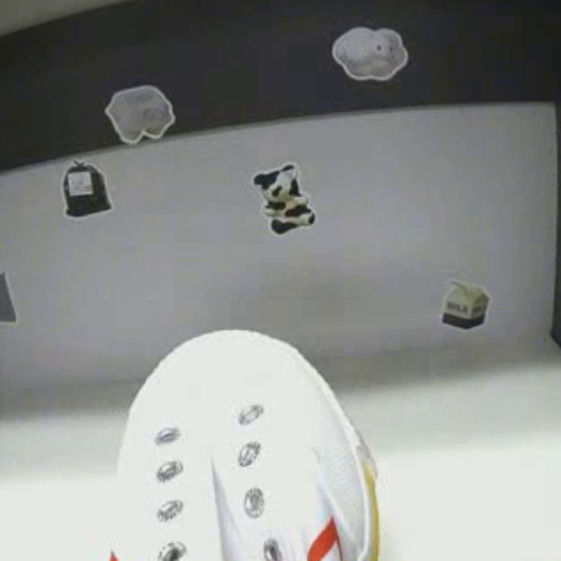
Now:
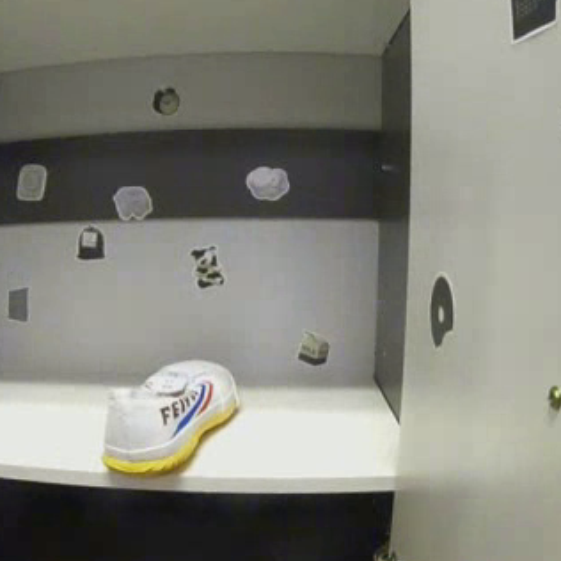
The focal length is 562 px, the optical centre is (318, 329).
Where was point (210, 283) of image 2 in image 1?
[292, 223]
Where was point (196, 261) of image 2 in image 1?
[263, 193]
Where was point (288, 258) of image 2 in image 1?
[414, 169]
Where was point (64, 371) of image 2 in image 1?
[90, 383]
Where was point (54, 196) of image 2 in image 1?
[9, 127]
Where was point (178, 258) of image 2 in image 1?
[231, 189]
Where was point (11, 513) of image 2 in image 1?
out of view
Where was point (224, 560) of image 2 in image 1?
out of view
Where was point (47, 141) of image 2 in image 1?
out of view
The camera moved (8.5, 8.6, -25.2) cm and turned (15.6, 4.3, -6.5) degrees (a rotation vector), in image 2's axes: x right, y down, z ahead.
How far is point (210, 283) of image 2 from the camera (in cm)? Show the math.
Match in image 1: (292, 223)
Lens distortion: too large to triangulate
Depth ≈ 66.2 cm
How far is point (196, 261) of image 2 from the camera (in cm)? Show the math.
Match in image 1: (263, 193)
Lens distortion: too large to triangulate
Depth ≈ 65.6 cm
